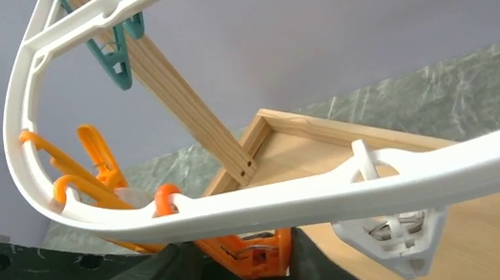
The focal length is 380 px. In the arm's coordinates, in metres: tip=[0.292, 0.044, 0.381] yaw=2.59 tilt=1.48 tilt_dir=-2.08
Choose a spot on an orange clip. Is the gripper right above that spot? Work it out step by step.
Orange clip: pixel (255, 258)
Spot straight below the gripper: (243, 236)
Error right in the picture ≈ -0.002 m
Error up in the picture ≈ -0.005 m
Picture right, in the arm's axes = (cos(yaw), sin(yaw)) = (cos(2.59), sin(2.59)) = (-0.852, 0.524)
Picture up, in the arm's axes = (-sin(yaw), cos(yaw)) = (-0.524, -0.852)
Move = error right × picture right + error up × picture up = -0.002 × (-0.852, 0.524) + (-0.005) × (-0.524, -0.852) = (0.004, 0.003) m
Target = tip + move = (0.292, 0.044) + (0.004, 0.003) = (0.296, 0.047) m
Length of the move = √(0.004² + 0.003²) = 0.005 m
Lined up (within 0.02 m)? 0.005 < 0.02, so yes
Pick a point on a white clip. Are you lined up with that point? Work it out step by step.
White clip: pixel (401, 242)
Spot straight below the gripper: (243, 236)
Error right in the picture ≈ 0.056 m
Error up in the picture ≈ -0.010 m
Picture right, in the arm's axes = (cos(yaw), sin(yaw)) = (cos(2.59), sin(2.59)) = (-0.852, 0.524)
Picture up, in the arm's axes = (-sin(yaw), cos(yaw)) = (-0.524, -0.852)
Move = error right × picture right + error up × picture up = 0.056 × (-0.852, 0.524) + (-0.010) × (-0.524, -0.852) = (-0.042, 0.038) m
Target = tip + move = (0.292, 0.044) + (-0.042, 0.038) = (0.250, 0.082) m
Length of the move = √((-0.042)² + 0.038²) = 0.057 m
Lined up (within 0.02 m)? 0.057 ≥ 0.02, so no
